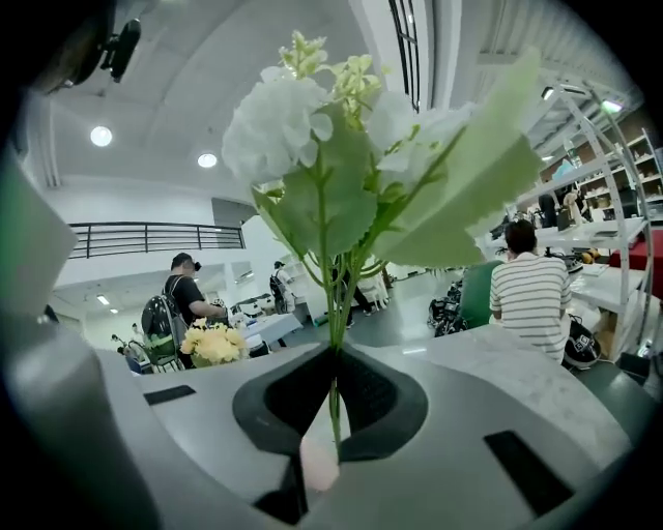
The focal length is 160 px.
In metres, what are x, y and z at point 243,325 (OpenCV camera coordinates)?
(-1.089, 0.696, 1.642)

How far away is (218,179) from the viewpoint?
4.099 meters

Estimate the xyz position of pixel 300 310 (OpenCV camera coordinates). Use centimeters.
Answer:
(-86.3, 107.2, 377.0)

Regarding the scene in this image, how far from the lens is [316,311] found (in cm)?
365.7

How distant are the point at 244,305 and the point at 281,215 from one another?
4203 mm

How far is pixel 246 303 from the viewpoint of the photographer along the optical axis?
140.52 inches

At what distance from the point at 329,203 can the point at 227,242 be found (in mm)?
5681

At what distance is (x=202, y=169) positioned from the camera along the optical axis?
3.437 m

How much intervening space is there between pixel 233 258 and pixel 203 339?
16.996 feet

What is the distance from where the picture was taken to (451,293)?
6.989ft

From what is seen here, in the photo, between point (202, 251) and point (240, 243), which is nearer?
point (202, 251)

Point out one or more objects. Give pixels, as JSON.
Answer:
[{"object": "pink vase", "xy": [316, 464]}, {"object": "stem", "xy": [333, 311]}]

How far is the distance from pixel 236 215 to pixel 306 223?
6393 millimetres

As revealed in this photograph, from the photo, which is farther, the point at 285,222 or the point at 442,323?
the point at 442,323

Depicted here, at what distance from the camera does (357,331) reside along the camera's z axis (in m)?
2.451

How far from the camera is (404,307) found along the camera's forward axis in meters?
2.791

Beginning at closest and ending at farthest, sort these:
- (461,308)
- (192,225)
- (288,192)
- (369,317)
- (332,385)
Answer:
(288,192) < (332,385) < (461,308) < (369,317) < (192,225)

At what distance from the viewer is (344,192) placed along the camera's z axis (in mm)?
69
